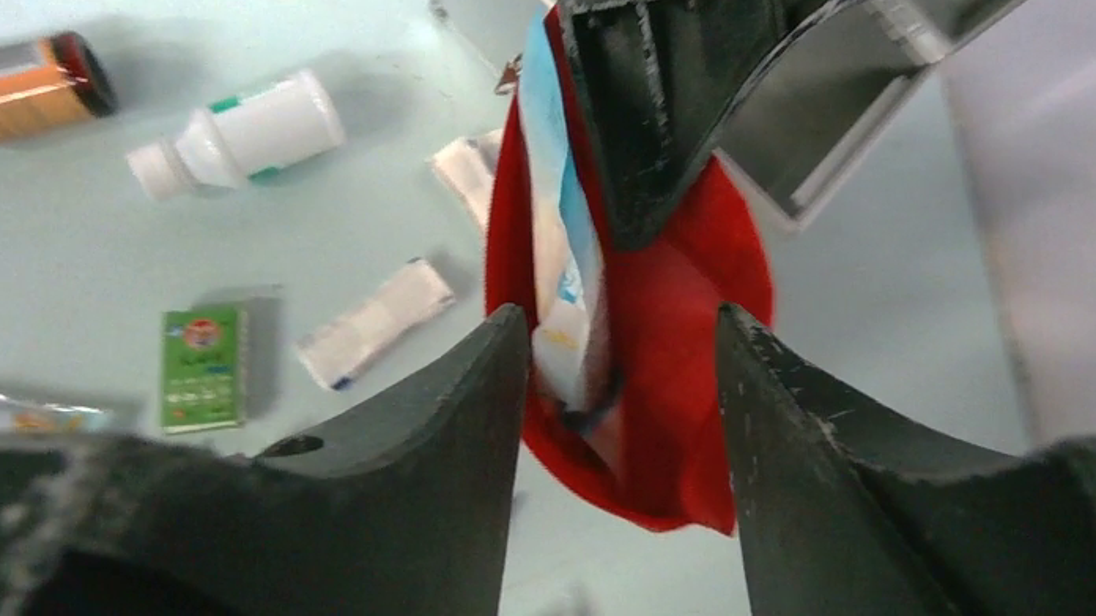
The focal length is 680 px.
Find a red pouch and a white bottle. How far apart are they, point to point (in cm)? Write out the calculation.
Red pouch: at (698, 270), depth ~ 22.6 cm
White bottle: at (252, 134), depth ~ 34.9 cm
Gap in the image plane ~ 22.6 cm
Depth gap = 34.9 - 22.6 = 12.3 cm
Straight-line distance = sqrt(gap in the image plane**2 + depth gap**2) = sqrt(22.6**2 + 12.3**2) = 25.7 cm
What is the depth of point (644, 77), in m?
0.205
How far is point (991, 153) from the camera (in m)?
0.532
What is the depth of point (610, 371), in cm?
22.7
